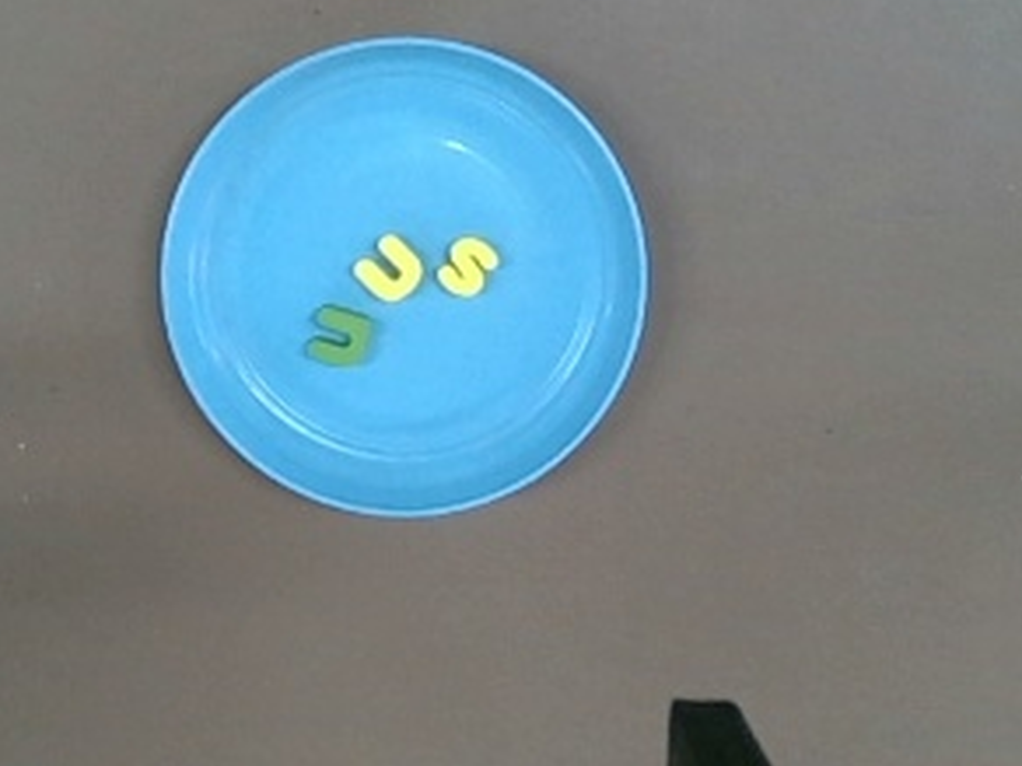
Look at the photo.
Measured across, the blue plate located at (439, 400) comes to 19.7 cm.
